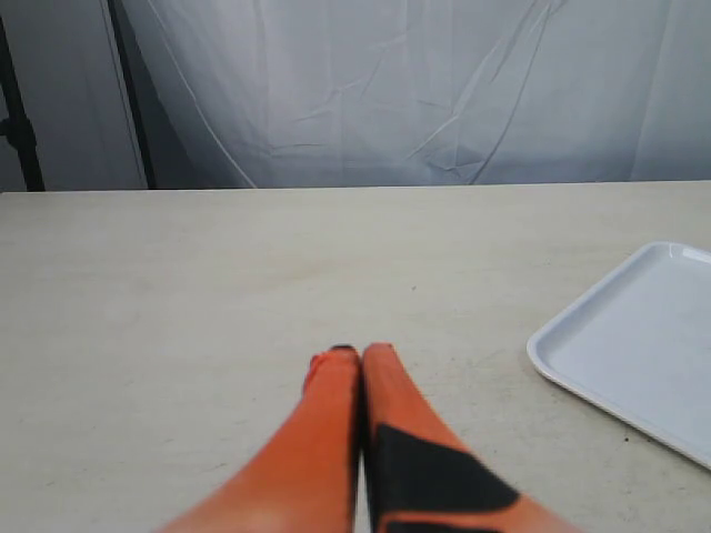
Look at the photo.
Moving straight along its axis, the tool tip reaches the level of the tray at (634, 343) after 28.1 cm.
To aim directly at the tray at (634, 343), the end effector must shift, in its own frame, down.
